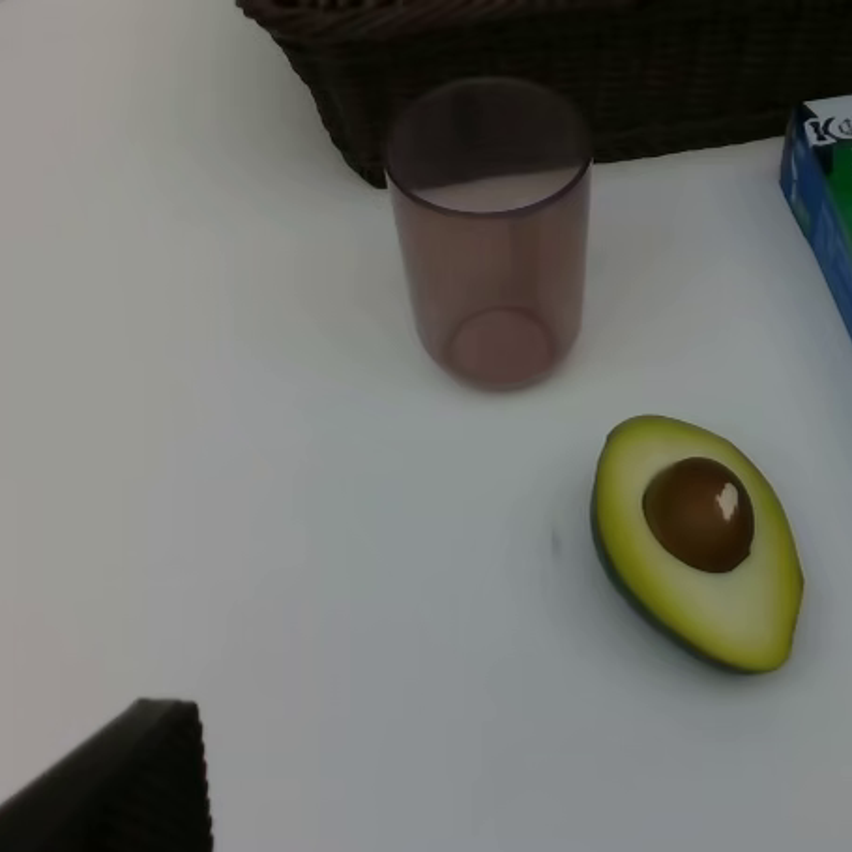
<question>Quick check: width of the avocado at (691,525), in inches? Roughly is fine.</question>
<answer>Approximately 3 in</answer>
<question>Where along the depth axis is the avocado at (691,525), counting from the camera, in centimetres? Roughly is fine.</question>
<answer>Approximately 35 cm</answer>
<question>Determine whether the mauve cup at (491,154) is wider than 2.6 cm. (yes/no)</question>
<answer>Yes</answer>
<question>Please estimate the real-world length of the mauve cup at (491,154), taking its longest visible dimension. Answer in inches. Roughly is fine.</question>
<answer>Approximately 4 in</answer>
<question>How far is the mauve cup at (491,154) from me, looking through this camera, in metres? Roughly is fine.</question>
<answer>Approximately 0.39 m</answer>
